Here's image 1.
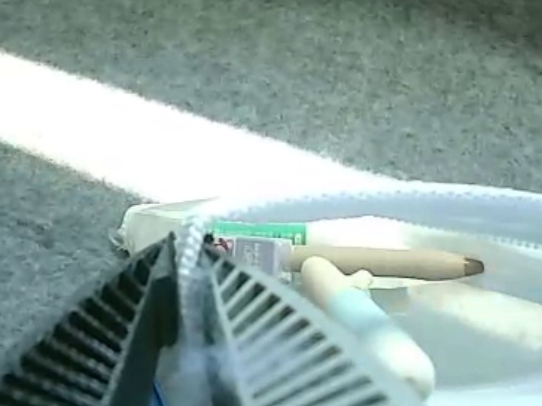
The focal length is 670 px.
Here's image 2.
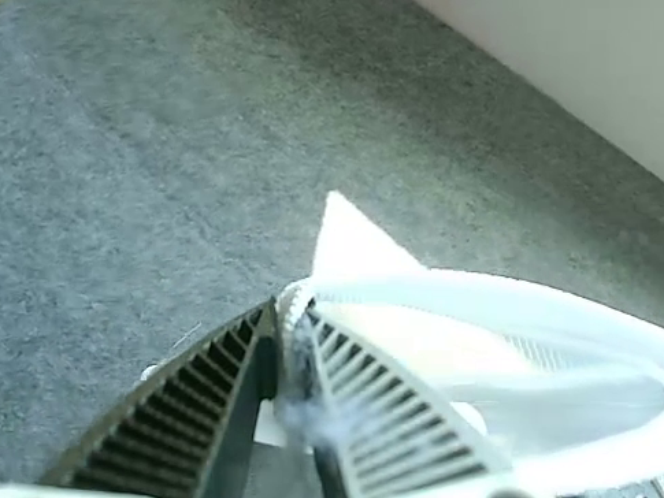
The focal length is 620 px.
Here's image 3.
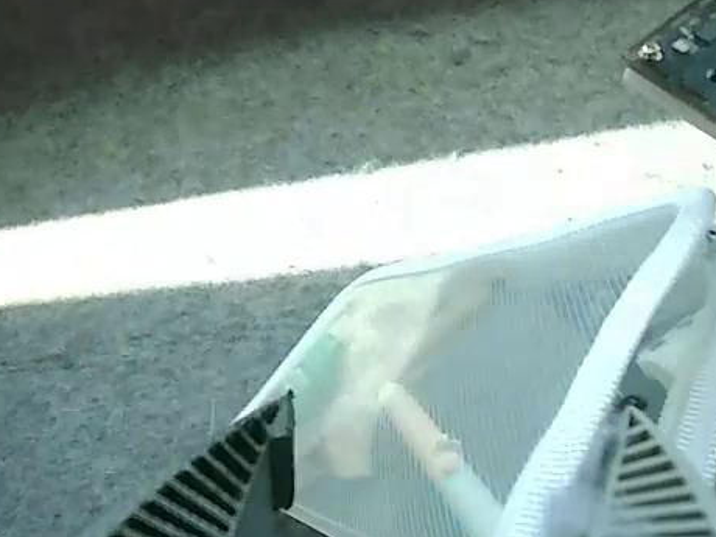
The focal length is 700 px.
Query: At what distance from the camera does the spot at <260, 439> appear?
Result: approximately 4.7 in
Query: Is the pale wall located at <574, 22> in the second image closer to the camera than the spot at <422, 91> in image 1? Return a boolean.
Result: false
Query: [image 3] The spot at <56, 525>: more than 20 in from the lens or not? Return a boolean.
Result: false
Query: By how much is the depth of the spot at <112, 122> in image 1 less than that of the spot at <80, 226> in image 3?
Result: 2.1 in
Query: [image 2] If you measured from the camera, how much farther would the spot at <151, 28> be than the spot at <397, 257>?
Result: approximately 2.3 in
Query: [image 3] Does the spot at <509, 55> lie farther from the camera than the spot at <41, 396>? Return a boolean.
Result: true
